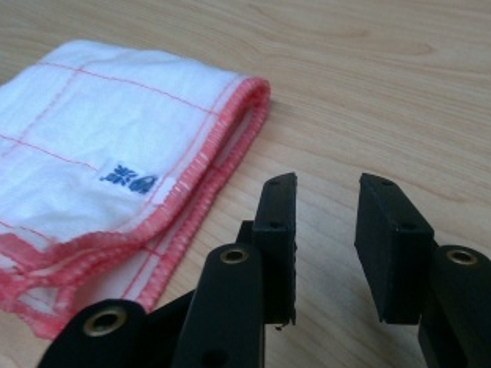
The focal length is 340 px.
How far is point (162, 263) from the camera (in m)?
0.135
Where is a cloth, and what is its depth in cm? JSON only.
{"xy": [106, 142], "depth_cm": 15.1}
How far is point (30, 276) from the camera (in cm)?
11.1
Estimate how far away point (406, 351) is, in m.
0.109
